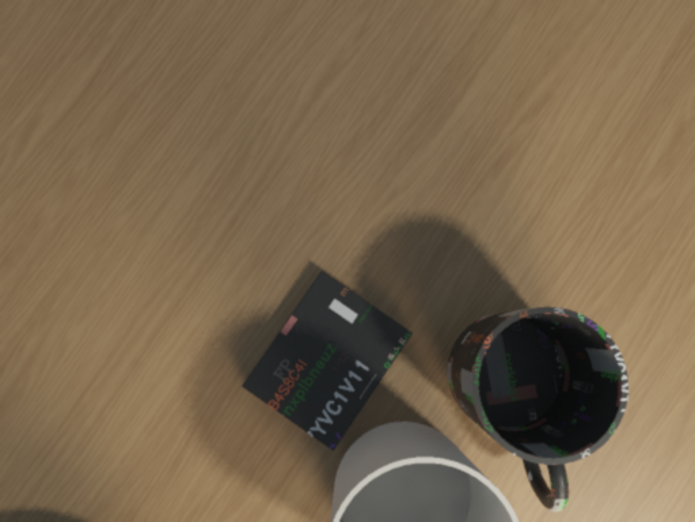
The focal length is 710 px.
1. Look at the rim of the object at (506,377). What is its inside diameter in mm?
79
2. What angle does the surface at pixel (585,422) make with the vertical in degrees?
1
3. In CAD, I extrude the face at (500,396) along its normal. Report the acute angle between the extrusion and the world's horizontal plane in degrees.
90
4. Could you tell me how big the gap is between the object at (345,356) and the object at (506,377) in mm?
30
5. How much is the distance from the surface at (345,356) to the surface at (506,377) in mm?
114
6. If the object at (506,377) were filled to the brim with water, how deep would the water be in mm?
106
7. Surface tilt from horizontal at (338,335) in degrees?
0
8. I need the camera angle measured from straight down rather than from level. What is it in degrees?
5
